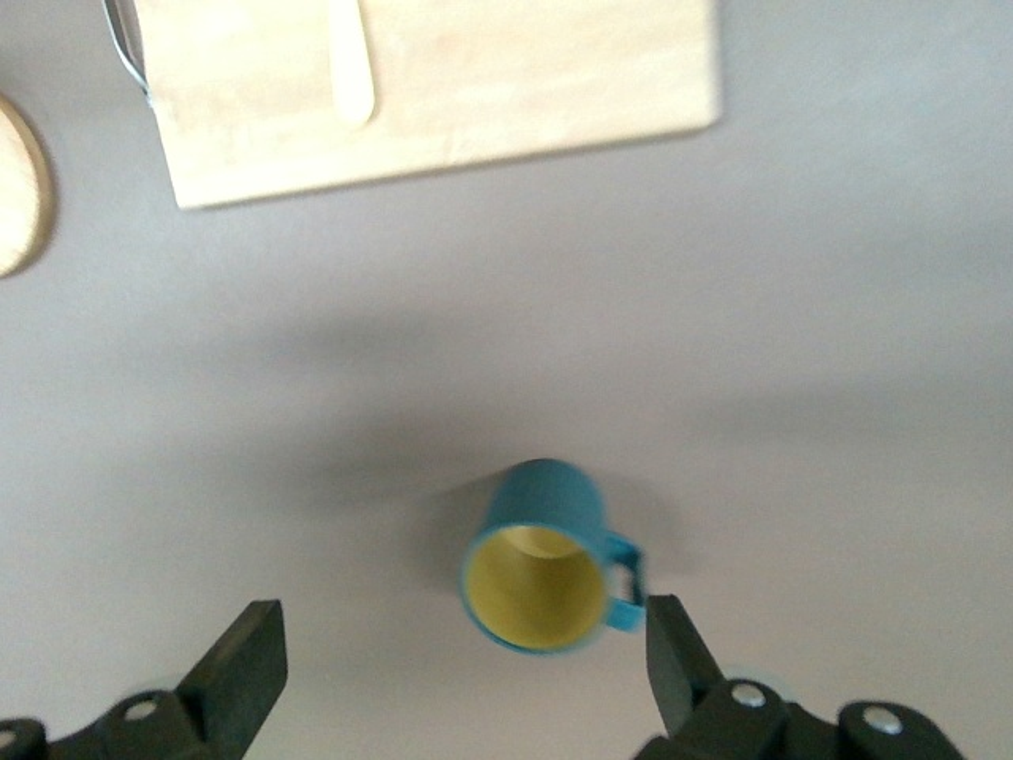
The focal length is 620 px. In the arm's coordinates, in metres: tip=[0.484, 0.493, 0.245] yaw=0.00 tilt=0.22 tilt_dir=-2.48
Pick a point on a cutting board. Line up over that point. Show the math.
Cutting board: pixel (480, 79)
Going straight down, the gripper lands at: (555, 381)
Error right in the picture ≈ -0.042 m
Error up in the picture ≈ 0.179 m
Picture right, in the arm's axes = (cos(yaw), sin(yaw)) = (cos(0.00), sin(0.00)) = (1.000, 0.000)
Picture up, in the arm's axes = (-sin(yaw), cos(yaw)) = (0.000, 1.000)
Move = error right * picture right + error up * picture up = -0.042 * (1.000, 0.000) + 0.179 * (0.000, 1.000) = (-0.042, 0.179) m
New position = tip + move = (0.484, 0.493) + (-0.042, 0.179) = (0.442, 0.672) m
Length of the move = sqrt((-0.042)^2 + 0.179^2) = 0.184 m
Already lined up (within 0.02 m)? 0.184 >= 0.02, so no
